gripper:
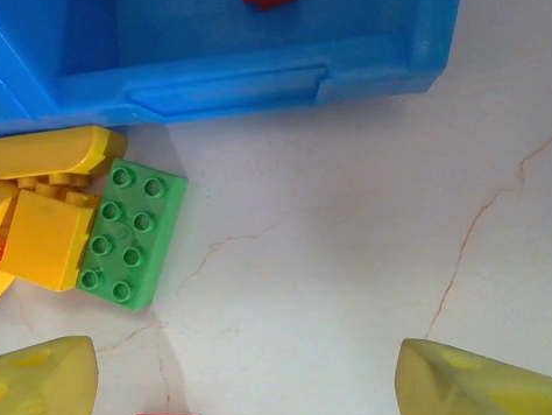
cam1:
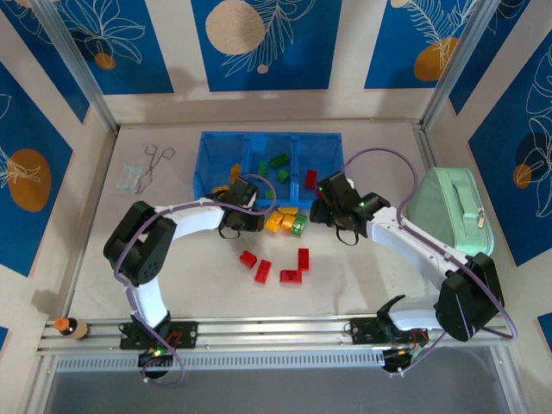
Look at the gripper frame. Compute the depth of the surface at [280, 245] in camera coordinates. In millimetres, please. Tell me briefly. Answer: Somewhere near 214 mm.
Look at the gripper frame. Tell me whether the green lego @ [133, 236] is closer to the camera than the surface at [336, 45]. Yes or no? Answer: No.
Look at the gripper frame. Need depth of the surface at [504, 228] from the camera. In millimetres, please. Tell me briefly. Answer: The surface at [504, 228] sits about 204 mm away.
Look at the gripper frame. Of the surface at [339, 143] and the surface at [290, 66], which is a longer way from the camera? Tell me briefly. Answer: I think the surface at [339, 143].
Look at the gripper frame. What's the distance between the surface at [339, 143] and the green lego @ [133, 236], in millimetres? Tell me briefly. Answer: Estimated: 103 mm.
